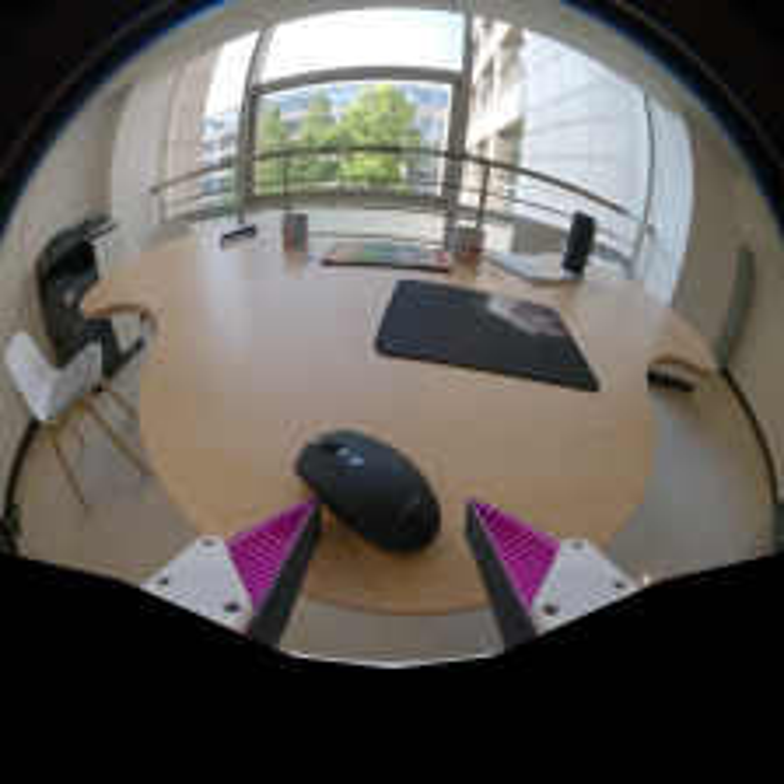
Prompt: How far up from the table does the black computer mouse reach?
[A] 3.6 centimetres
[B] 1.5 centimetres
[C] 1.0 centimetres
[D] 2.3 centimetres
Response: [A] 3.6 centimetres

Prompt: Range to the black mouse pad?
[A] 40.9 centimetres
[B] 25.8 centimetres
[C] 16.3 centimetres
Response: [A] 40.9 centimetres

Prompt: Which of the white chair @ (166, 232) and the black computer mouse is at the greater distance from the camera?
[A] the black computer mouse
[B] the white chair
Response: [B] the white chair

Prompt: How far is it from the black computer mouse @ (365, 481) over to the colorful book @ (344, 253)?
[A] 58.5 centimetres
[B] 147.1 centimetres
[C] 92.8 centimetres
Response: [A] 58.5 centimetres

